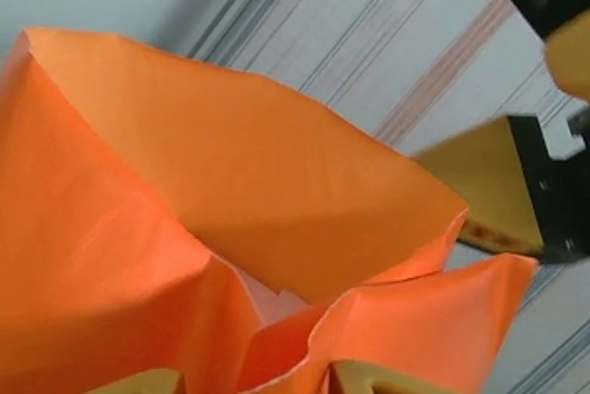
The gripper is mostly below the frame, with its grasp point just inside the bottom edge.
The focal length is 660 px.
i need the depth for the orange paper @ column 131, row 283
10.8 cm
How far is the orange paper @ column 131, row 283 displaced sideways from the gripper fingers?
2.0 cm left
